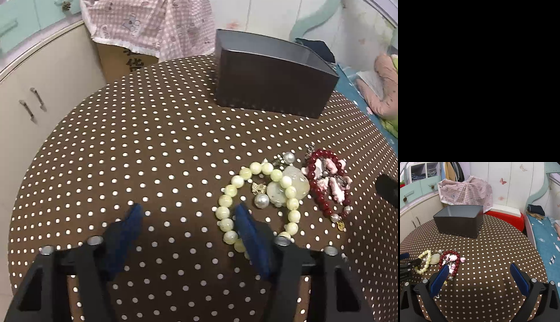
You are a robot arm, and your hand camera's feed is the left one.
**Question:** camera to the dotted tablecloth at <131, 155> distance pls
[A] 6 inches [B] 4 inches
**Answer:** [A]

**Question:** What's the camera depth reading for pixel <178, 282>?
[A] 4 inches [B] 6 inches
**Answer:** [A]

**Question:** Work out how far the dark box at <270, 81> is from pixel <64, 141>.
[A] 4 inches [B] 2 inches [C] 9 inches [D] 20 inches
**Answer:** [C]

**Question:** What distance separates the dark box at <270, 81> from the camera?
[A] 3 inches [B] 6 inches
**Answer:** [B]

**Question:** Pixel <204, 104> is how far from the camera?
[A] 16 inches [B] 35 inches [C] 8 inches [D] 4 inches
**Answer:** [C]

**Question:** What's the distance between the dotted tablecloth at <131, 155> and pixel <259, 67>?
[A] 2 inches [B] 3 inches [C] 6 inches [D] 1 inch
**Answer:** [C]

**Question:** Identify the one closer to the camera: pixel <284, 104> or pixel <259, 67>.
[A] pixel <284, 104> [B] pixel <259, 67>
**Answer:** [B]

